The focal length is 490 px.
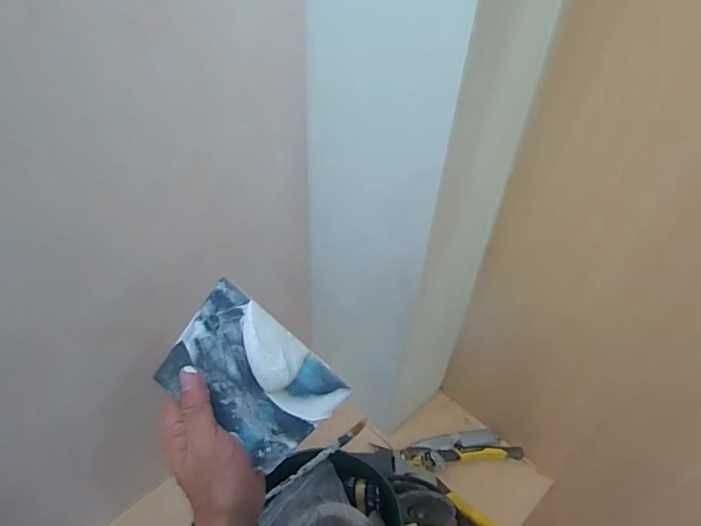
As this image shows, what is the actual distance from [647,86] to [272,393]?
422 millimetres

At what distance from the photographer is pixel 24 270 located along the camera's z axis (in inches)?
14.85

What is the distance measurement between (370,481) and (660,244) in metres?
0.400

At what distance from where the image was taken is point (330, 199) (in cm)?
65.4

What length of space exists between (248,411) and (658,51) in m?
0.456

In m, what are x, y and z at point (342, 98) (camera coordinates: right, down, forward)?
(-0.012, -0.193, 0.602)

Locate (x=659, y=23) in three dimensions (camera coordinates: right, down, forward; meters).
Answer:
(0.252, -0.194, 0.437)

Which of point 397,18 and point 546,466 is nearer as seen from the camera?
point 397,18

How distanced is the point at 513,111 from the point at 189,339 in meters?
0.386

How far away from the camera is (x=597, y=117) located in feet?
1.646

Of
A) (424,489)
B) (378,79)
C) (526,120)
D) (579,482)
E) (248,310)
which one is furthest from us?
(579,482)

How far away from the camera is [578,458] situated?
729 mm

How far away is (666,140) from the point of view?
1.539 feet

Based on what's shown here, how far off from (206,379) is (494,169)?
0.382m

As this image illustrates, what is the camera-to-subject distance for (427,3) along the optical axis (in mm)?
575

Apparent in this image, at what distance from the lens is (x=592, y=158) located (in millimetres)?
523

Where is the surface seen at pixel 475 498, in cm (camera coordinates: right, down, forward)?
(19.7, 37.7, 76.2)

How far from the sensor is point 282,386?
38.5 centimetres

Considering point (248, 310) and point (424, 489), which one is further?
point (424, 489)

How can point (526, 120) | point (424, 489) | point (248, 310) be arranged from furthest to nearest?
point (424, 489), point (526, 120), point (248, 310)

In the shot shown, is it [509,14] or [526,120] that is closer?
[509,14]

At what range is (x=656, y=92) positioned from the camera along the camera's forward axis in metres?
0.460

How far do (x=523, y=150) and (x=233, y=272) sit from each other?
1.183 ft
